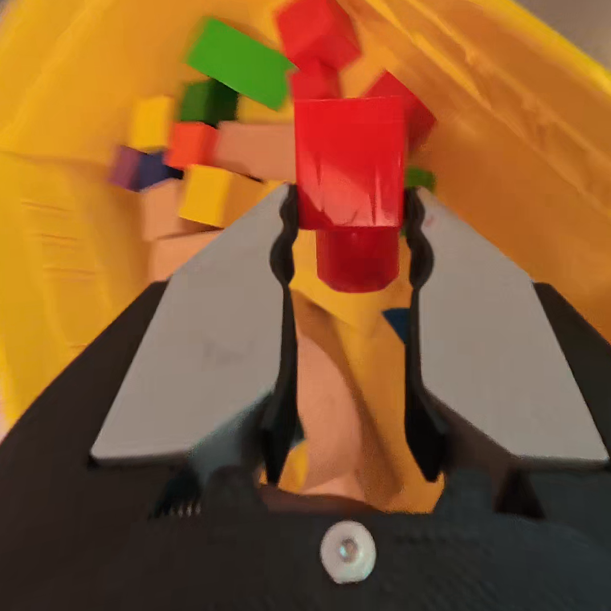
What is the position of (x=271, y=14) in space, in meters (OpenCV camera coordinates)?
(-0.021, -0.178, 0.257)

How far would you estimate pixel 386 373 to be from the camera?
215 mm

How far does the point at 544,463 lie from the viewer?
6.4 centimetres

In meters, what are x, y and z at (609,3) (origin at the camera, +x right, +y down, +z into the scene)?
(0.125, -0.125, 0.159)

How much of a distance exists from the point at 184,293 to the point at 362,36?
7.70 inches

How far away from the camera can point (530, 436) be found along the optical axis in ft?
0.218

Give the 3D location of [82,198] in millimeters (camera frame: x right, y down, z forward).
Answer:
(-132, -68, 285)

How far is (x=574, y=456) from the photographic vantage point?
64 mm

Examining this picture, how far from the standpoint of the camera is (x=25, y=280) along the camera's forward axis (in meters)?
0.231

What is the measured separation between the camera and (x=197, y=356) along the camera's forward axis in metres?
0.082

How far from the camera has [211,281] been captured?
0.096m

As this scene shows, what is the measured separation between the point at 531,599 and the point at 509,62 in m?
0.110

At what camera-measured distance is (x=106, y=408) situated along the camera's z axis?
0.249 feet

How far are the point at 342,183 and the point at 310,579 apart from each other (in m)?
0.100

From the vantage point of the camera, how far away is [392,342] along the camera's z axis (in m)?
0.212
